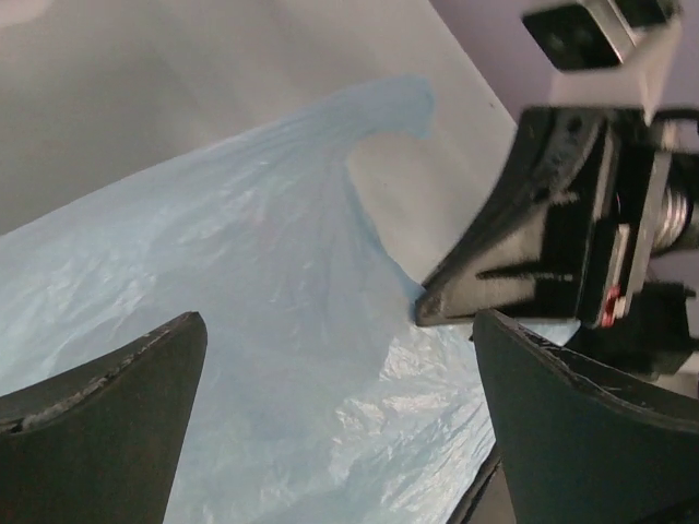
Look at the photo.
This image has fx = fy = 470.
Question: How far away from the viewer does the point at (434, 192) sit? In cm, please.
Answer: 51.1 centimetres

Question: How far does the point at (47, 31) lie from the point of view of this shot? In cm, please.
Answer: 34.0 centimetres

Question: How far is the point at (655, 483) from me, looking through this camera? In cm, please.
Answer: 6.4 centimetres

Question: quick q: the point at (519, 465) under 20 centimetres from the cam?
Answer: Yes

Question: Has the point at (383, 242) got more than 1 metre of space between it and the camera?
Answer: No

